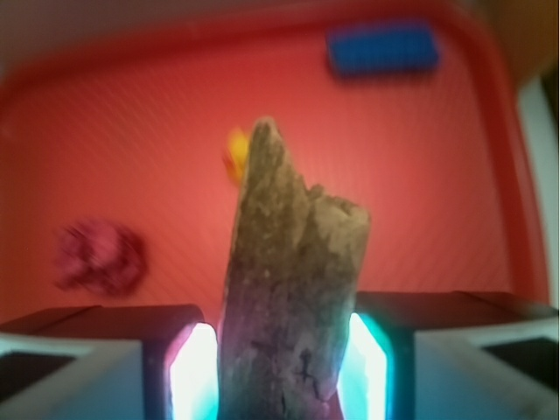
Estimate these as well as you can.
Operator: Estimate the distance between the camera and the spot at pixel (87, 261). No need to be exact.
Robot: The distance between the lens and the spot at pixel (87, 261) is 170 mm.
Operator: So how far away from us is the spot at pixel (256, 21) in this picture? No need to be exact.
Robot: The distance between the camera and the spot at pixel (256, 21) comes out to 200 mm.
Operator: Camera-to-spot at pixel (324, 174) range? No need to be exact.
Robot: In camera coordinates, the spot at pixel (324, 174) has a depth of 188 mm.
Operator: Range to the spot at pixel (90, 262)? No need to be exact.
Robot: The picture puts the spot at pixel (90, 262) at a depth of 170 mm.
